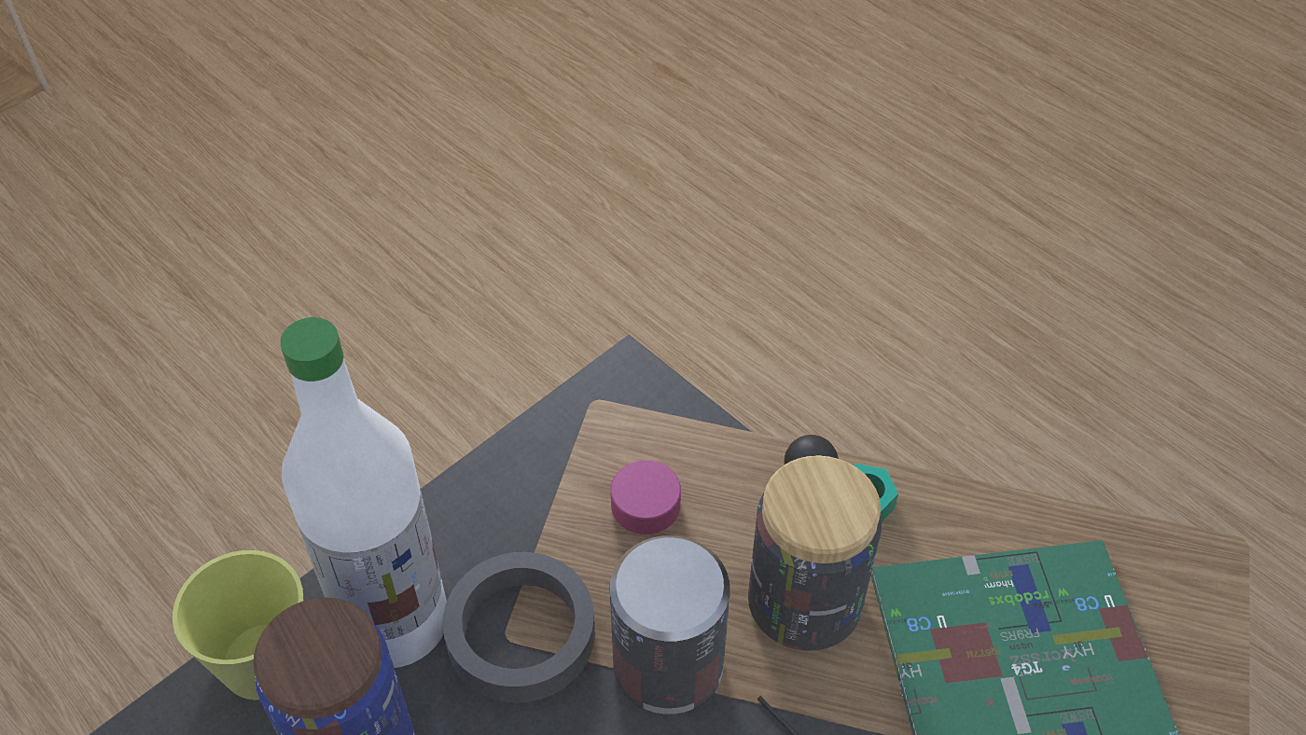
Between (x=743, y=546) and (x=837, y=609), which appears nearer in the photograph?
(x=837, y=609)

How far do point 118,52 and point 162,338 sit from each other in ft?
2.46

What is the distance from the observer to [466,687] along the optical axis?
927 millimetres

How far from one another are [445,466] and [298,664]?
4.168 feet

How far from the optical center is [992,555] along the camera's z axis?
97.8cm

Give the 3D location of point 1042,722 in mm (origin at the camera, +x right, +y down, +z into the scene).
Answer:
(252, 230, 900)

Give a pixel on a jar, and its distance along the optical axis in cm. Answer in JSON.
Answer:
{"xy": [813, 552], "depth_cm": 84.6}

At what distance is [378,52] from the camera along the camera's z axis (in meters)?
2.65

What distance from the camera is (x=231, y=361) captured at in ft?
7.13

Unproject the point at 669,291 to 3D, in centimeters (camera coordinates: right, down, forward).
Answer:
(2.7, -12.4, 226.4)

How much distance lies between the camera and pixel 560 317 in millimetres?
2229

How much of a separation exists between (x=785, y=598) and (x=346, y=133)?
5.980ft

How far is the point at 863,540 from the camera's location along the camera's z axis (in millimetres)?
850

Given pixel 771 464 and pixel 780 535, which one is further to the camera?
pixel 771 464

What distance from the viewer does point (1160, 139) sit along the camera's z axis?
2.49m

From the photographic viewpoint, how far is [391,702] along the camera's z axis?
81.8cm

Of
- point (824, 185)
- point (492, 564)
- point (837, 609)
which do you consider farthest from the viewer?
point (824, 185)

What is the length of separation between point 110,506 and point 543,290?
0.73 metres
